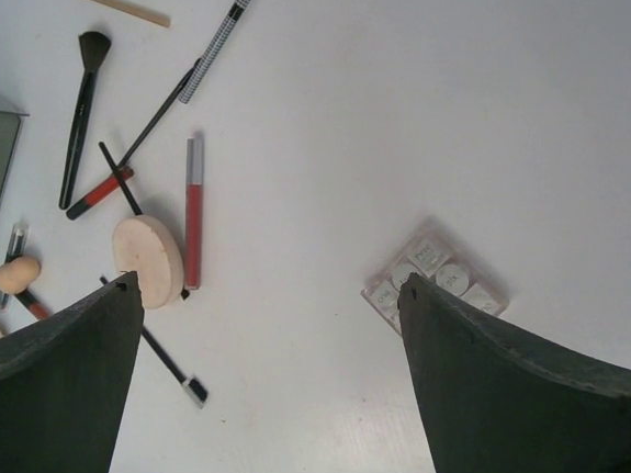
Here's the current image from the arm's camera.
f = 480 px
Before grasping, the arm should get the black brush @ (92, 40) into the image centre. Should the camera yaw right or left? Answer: left
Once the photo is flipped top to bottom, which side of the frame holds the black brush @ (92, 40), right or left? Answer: left
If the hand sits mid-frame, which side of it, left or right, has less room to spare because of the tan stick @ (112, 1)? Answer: left
